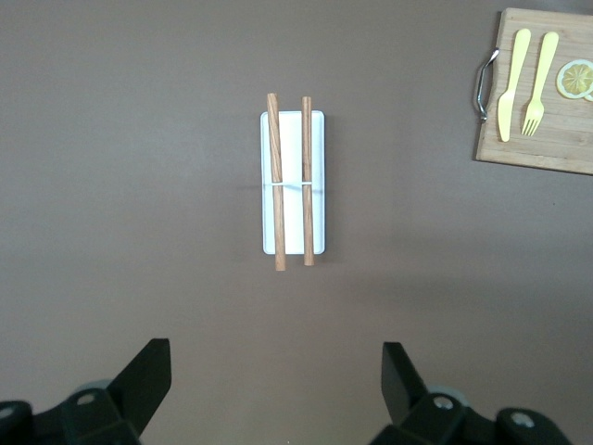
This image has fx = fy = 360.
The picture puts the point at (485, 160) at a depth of 60 cm.
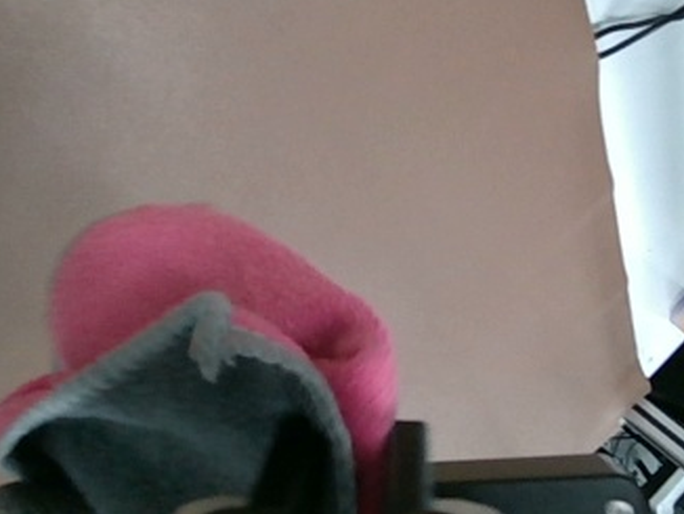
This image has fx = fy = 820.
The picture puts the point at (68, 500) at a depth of 16 cm.
